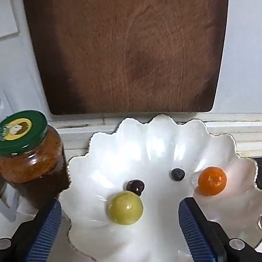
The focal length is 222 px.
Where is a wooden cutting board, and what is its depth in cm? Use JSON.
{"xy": [122, 7], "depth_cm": 23.4}
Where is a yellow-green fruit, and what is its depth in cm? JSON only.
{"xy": [125, 208], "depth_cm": 28.1}
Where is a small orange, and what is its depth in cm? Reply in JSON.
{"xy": [211, 181], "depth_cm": 30.2}
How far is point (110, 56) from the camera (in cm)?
28.2
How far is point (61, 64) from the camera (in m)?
0.291
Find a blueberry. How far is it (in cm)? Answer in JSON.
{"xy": [178, 174], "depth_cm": 34.3}
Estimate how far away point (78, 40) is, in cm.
26.6
